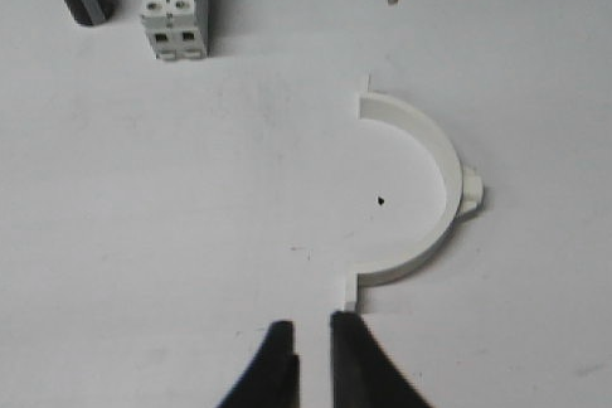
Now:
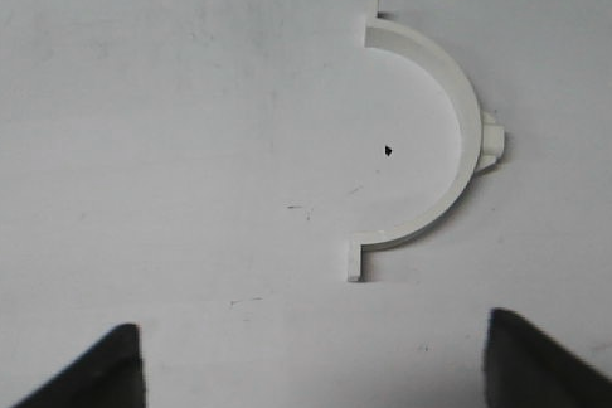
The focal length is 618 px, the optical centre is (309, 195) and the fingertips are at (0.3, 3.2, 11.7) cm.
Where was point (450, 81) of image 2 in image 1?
[434, 143]
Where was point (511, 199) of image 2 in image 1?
[493, 241]
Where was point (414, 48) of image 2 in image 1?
[402, 117]
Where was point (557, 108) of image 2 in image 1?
[528, 166]
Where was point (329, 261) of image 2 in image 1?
[327, 294]
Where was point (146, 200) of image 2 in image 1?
[163, 244]
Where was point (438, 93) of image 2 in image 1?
[424, 155]
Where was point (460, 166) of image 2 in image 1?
[445, 210]
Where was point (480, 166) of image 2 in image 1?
[462, 209]
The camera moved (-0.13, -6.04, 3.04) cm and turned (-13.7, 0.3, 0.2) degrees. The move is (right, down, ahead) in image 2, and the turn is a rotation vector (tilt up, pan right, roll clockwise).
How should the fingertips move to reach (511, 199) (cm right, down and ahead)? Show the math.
In image 1: (493, 241)
Lens distortion: small
With the camera's turn undone = (493, 241) rotated by (13.7, -0.3, -0.2) degrees = (491, 92)
Shift in y = 92 - 199 = -107 px
Pixels from centre = 92 - 195 = -103 px
Depth = (focal length * move down - pixels from centre * move ahead) / shift = (618 * (-6.04) - (-103) * 3.04) / (-107) = (-3732.72 - (-313.12)) / (-107) = -3419.6 / (-107) = 32.0 cm
Right of the camera = (x - centre x) * depth / focal length = (511 - 309) * 32.0 / 618 = 10.5 cm
Down from the camera = (y - centre y) * depth / focal length = (199 - 195) * 32.0 / 618 = 0.2 cm
From the fingertips = (right, down, depth) - fingertips = (10.5, 0.2, 32.0) - (0.3, 3.2, 11.7) = (10.2, -3.0, 20.3) cm
Between the fingers? no
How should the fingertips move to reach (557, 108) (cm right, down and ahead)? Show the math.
In image 1: (528, 166)
Lens distortion: small
With the camera's turn undone = (528, 166) rotated by (13.7, -0.3, -0.2) degrees = (533, 13)
Shift in y = 13 - 108 = -95 px
Pixels from centre = 13 - 195 = -182 px
Depth = (focal length * move down - pixels from centre * move ahead) / shift = (618 * (-6.04) - (-182) * 3.04) / (-95) = (-3732.72 - (-553.28)) / (-95) = -3179.44 / (-95) = 33.5 cm
Right of the camera = (x - centre x) * depth / focal length = (557 - 309) * 33.5 / 618 = 13.4 cm
Down from the camera = (y - centre y) * depth / focal length = (108 - 195) * 33.5 / 618 = -4.7 cm
From the fingertips = (right, down, depth) - fingertips = (13.4, -4.7, 33.5) - (0.3, 3.2, 11.7) = (13.1, -7.9, 21.8) cm
Between the fingers? no
